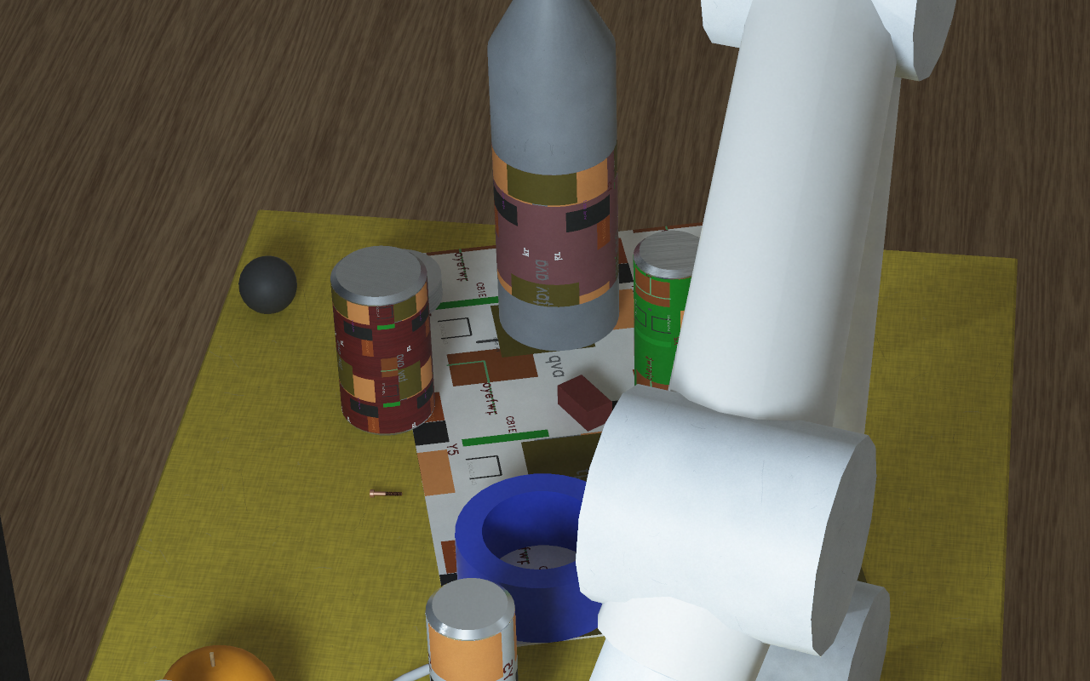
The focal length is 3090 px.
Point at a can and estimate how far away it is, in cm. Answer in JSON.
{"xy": [383, 340], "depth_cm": 209.6}
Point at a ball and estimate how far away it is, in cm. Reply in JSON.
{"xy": [267, 284], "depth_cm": 224.0}
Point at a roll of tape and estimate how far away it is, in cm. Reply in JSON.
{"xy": [523, 525], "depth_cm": 204.7}
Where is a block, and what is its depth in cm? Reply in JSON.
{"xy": [584, 403], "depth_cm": 214.8}
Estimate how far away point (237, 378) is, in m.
2.211
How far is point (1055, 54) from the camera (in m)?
4.229
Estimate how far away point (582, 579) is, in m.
1.443
